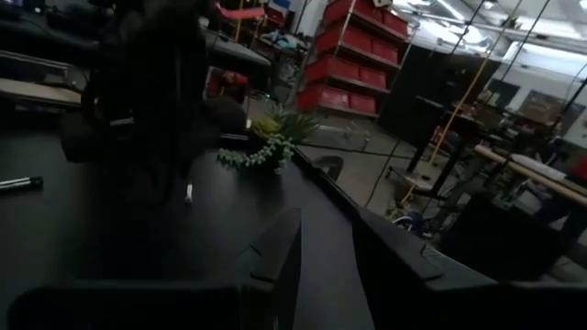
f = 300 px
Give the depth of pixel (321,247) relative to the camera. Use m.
That's 0.434 m.
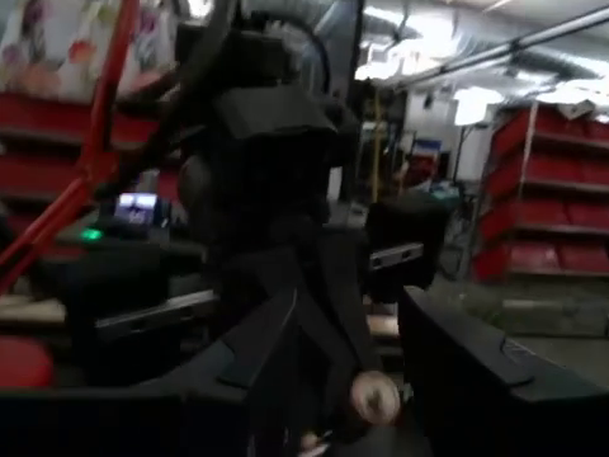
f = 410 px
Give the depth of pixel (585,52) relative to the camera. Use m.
That's 4.084 m.
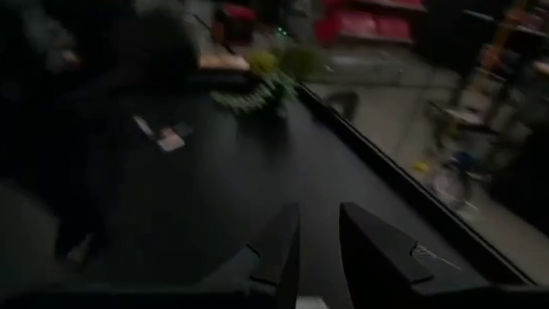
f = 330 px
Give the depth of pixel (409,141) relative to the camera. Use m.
That's 2.569 m.
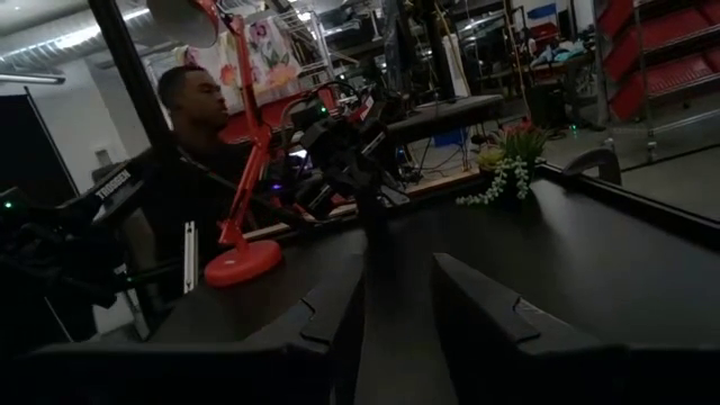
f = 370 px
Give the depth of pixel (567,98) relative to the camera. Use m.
That's 4.247 m.
